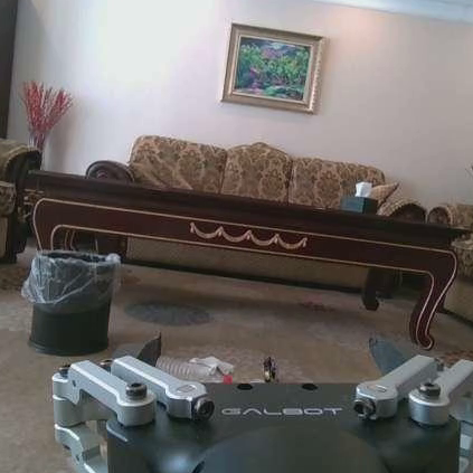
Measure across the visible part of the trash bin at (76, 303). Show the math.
True span ≈ 20.9 cm
Edges: (31, 301), (110, 306)
Span in the image = sqrt((110 - 31)^2 + (306 - 301)^2) = 79 px
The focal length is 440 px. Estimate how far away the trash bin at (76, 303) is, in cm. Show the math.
Distance = focal length * true span / span in the image = 440 * 20.9 / 79 = 116.4 cm
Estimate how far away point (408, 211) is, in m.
2.74
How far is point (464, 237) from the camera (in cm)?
242.1
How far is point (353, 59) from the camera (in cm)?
364.0
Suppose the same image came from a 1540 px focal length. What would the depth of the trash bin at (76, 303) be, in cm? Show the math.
Distance = focal length * true span / span in the image = 1540 * 20.9 / 79 = 407.4 cm
